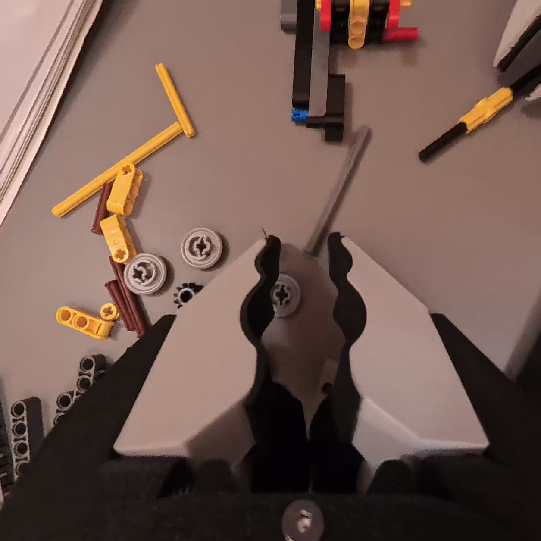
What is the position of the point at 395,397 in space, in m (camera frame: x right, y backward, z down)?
(0.027, -0.069, 0.027)

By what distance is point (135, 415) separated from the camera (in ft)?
0.234

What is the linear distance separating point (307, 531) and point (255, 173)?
141 millimetres

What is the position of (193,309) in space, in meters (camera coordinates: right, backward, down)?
(-0.020, -0.100, 0.011)

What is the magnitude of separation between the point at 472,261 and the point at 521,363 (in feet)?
0.153

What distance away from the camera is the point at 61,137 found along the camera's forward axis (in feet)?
0.604

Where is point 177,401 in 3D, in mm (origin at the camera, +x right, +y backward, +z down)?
(-18, -73, 27)

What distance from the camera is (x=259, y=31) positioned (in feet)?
0.573

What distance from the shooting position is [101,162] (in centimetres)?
17.8

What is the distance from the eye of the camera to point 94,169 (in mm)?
178

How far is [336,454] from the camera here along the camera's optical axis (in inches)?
5.44

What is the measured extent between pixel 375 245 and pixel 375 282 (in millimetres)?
50

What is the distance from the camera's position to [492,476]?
54 millimetres

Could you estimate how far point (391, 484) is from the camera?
54 millimetres

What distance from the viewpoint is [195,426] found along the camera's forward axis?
0.068m
